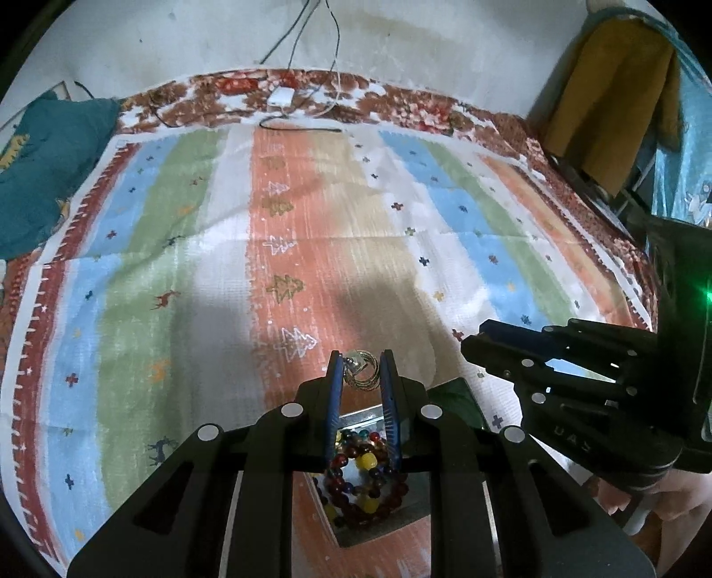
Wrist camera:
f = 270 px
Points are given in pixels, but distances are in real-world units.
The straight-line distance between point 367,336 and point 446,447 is 23 centimetres.
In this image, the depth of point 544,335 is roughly 14 centimetres.
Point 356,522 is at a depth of 17 centimetres.
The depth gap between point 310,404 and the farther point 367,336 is 20 centimetres.
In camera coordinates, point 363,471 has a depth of 20 centimetres.
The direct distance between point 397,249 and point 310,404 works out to 31 centimetres.
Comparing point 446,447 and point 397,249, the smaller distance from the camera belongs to point 446,447.
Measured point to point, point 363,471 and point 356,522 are 5 centimetres apart.
